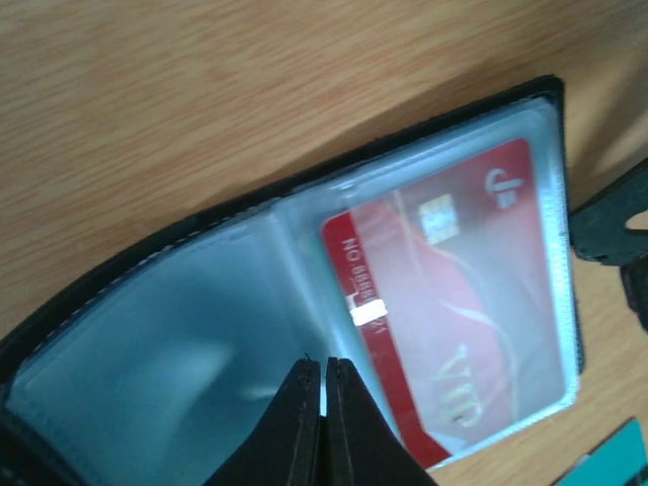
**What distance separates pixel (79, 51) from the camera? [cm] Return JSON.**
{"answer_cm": 7.3}

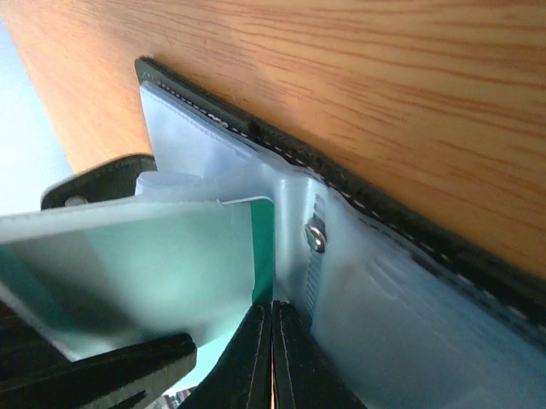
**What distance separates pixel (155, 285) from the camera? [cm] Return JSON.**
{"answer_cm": 7.6}

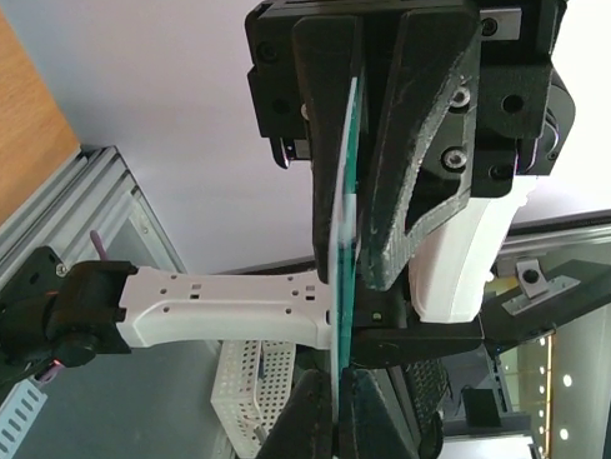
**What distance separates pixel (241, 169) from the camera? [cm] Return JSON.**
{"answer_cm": 74.1}

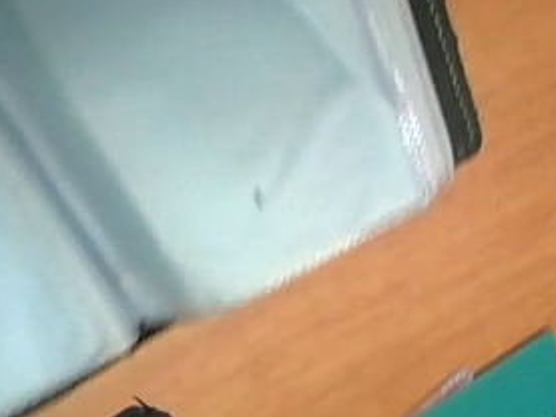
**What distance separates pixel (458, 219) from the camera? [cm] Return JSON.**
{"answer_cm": 18.7}

